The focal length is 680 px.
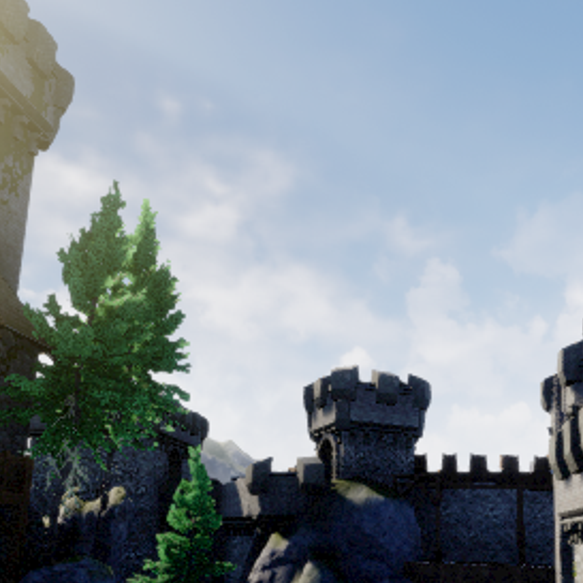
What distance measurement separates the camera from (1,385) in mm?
24636

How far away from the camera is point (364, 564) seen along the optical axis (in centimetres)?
3461

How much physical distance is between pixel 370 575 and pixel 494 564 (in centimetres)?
685

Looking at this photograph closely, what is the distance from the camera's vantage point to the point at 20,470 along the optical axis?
19.9 metres

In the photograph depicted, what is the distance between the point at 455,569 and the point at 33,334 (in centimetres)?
2407

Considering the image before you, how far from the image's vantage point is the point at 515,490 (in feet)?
136

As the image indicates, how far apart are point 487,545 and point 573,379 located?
12.9 metres

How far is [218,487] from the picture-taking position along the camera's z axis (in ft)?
164

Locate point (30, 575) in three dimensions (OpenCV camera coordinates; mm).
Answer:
(-7421, 8179, 18951)

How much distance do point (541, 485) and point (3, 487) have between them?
109ft

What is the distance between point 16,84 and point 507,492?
34.4 m

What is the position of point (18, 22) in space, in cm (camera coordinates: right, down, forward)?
(-1102, -1053, 3145)

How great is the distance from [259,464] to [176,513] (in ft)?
20.4

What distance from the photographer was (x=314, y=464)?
3918cm

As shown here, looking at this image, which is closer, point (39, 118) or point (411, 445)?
point (39, 118)

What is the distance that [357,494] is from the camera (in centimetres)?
3803

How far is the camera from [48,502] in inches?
2035

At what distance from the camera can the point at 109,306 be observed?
25.6 meters

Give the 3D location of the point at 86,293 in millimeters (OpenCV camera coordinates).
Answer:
(-7081, 320, 24867)
